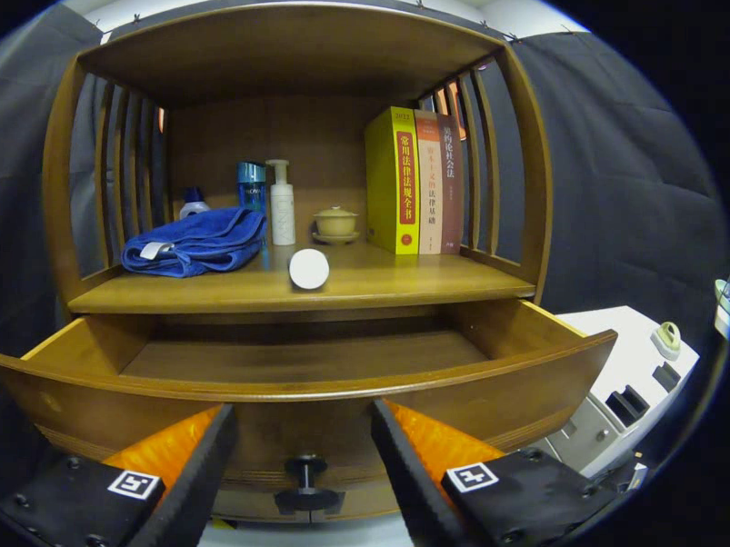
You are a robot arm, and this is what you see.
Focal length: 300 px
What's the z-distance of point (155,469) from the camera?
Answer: 60mm
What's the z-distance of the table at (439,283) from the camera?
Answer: 317mm
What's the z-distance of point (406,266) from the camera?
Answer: 382mm
